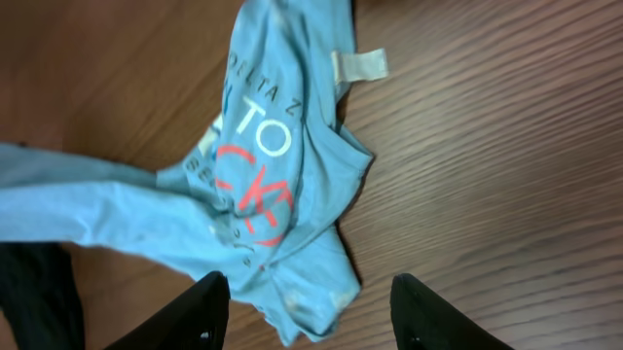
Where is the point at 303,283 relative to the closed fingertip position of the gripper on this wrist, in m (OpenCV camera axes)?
(-0.005, 0.074, 0.217)

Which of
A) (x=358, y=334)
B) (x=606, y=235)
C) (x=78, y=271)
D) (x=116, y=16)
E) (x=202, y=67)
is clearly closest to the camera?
(x=606, y=235)

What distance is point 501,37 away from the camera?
9.40 inches

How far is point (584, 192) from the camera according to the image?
22.3cm

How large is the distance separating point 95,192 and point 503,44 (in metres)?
0.441

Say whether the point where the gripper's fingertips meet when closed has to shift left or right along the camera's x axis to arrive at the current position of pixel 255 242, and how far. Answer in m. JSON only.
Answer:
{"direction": "left", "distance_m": 0.053}

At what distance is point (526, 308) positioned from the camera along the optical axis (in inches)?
9.63

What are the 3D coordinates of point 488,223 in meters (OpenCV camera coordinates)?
(0.144, 0.040, 0.252)

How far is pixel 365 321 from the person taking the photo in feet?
1.007

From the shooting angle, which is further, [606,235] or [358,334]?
[358,334]

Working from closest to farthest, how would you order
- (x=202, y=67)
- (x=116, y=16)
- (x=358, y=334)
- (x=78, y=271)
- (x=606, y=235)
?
(x=606, y=235) → (x=358, y=334) → (x=202, y=67) → (x=116, y=16) → (x=78, y=271)

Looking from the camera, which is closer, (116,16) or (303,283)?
(303,283)

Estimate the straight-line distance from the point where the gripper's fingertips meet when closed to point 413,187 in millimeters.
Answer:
206

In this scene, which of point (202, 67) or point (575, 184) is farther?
point (202, 67)

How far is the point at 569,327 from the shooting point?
0.233 metres

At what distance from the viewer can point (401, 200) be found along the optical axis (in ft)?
0.929

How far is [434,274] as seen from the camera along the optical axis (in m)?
0.274

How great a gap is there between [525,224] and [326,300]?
184 mm

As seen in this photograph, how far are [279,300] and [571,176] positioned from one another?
0.916 ft

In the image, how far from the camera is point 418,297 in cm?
7.4

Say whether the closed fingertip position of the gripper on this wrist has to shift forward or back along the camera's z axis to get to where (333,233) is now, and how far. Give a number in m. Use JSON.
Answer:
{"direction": "forward", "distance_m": 0.207}

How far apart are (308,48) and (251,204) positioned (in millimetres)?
160

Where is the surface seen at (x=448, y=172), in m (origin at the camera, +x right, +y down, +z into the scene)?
(0.117, -0.001, 0.264)

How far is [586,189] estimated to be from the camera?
222 mm

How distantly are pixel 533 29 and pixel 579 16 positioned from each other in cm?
2.6

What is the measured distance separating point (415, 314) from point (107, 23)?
556 millimetres

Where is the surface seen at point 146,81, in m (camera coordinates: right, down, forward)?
(-0.220, -0.126, 0.426)
